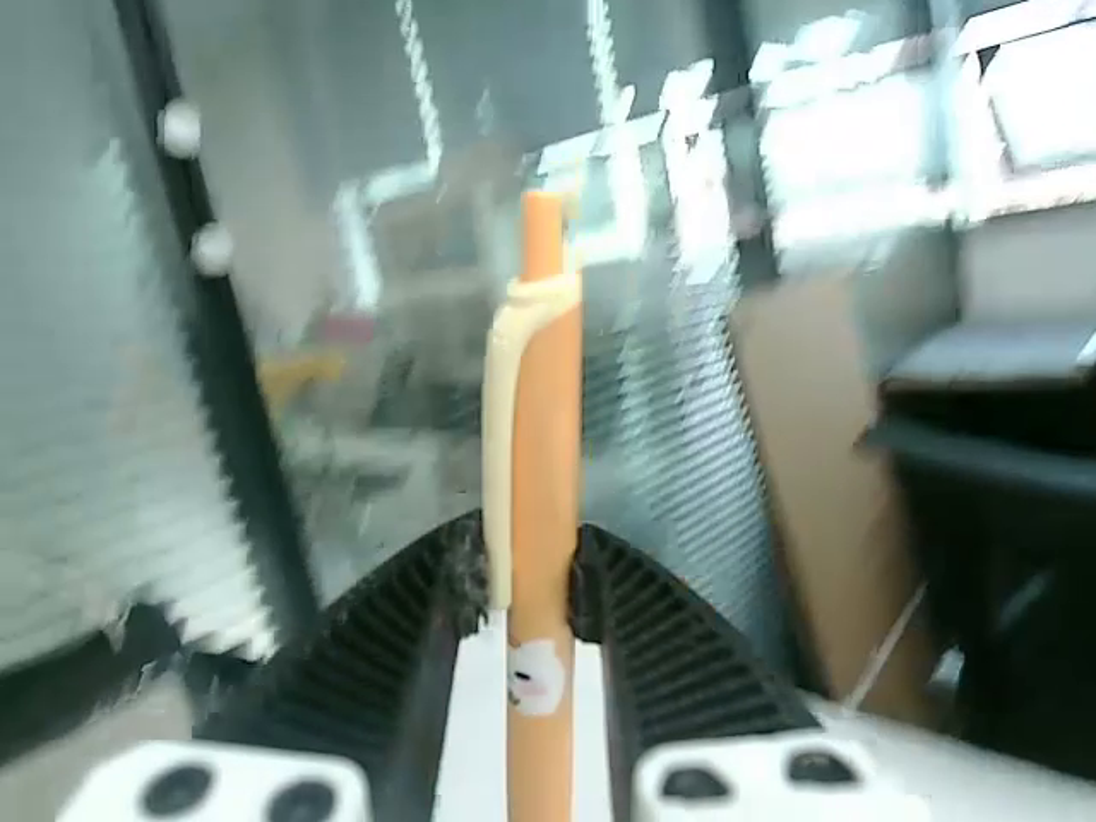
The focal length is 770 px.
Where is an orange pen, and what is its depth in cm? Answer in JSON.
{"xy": [535, 346], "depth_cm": 12.0}
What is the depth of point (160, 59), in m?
0.625
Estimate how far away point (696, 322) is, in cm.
110.8
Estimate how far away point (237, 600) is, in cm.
69.5
